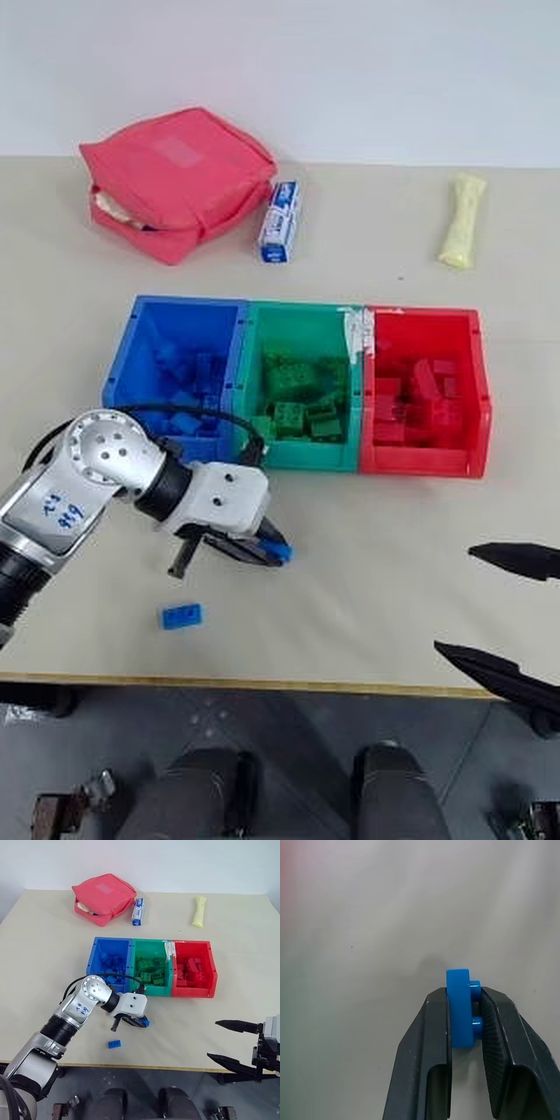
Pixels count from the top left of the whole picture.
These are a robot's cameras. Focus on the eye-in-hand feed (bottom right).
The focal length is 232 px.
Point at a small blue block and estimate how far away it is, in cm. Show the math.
Position in the image: (459, 1009)
Opposite edges: (462, 969), (466, 1047)
Size in the image = √((466 - 462)² + (1047 - 969)²) = 78 px
Physical size ≈ 3.1 cm
Depth = focal length × physical size / size in the image = 232 × 3.1 / 78 = 9.2 cm
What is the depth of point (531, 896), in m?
0.122
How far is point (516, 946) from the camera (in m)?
0.112
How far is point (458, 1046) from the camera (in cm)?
8.6
